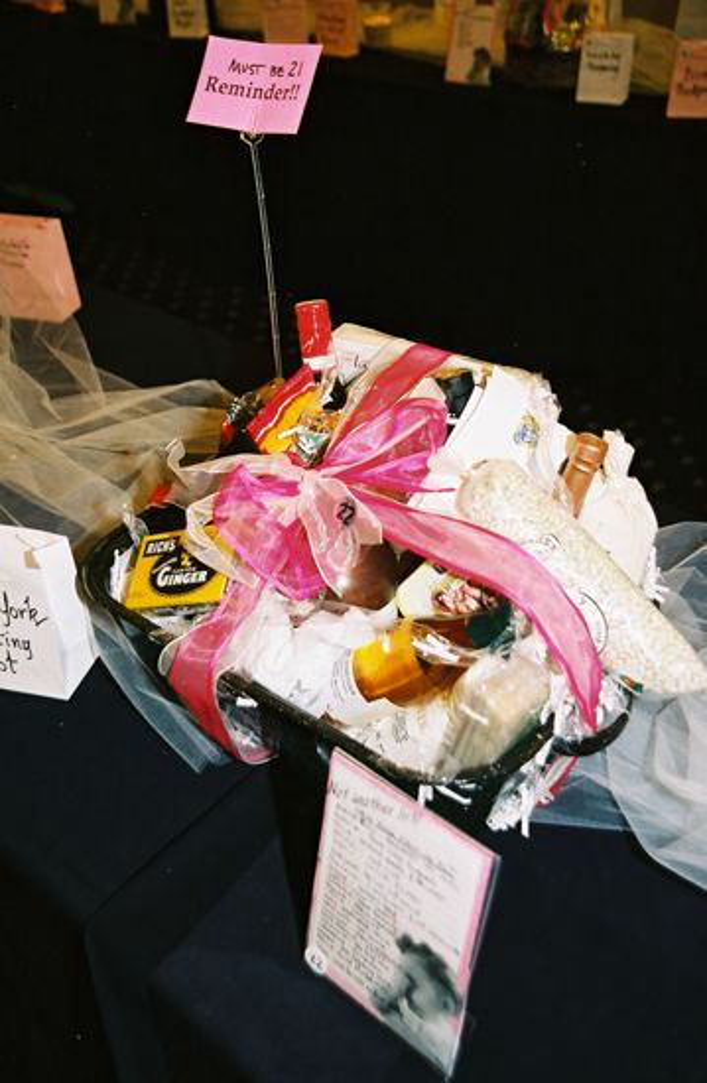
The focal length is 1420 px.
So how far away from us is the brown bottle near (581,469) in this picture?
about 1.15 m
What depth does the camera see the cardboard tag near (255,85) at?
about 1.30 m
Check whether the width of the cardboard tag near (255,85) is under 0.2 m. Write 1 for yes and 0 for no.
1
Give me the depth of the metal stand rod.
about 1.34 m
